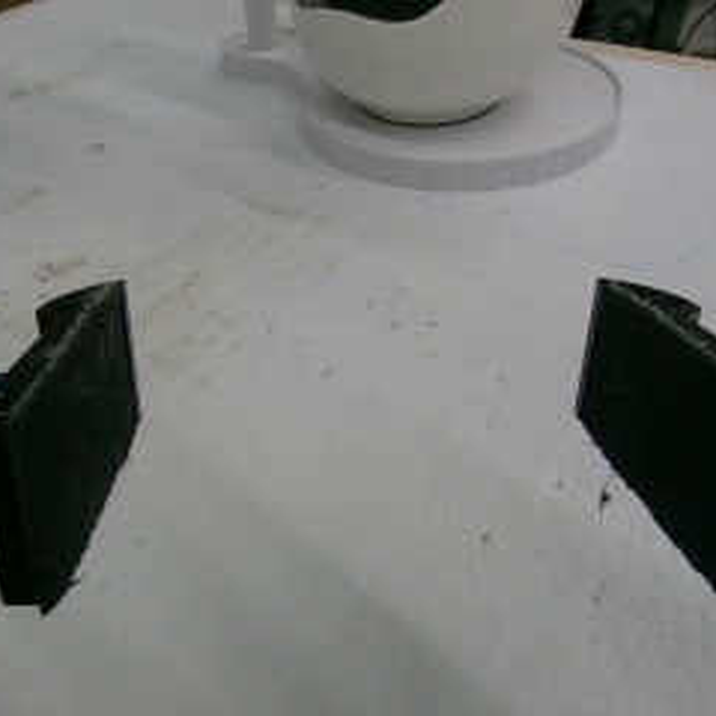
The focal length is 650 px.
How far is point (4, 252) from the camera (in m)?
0.29
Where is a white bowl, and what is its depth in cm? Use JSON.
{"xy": [428, 70], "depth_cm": 27.8}
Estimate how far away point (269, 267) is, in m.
0.27
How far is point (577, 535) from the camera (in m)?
0.17
